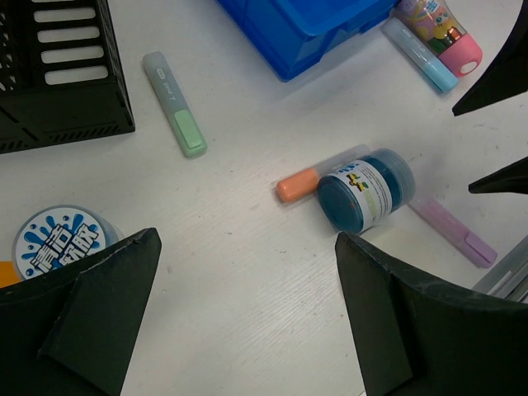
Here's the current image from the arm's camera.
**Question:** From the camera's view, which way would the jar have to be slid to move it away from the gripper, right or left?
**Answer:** Right

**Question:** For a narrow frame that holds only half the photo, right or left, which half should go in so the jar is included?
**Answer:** Right

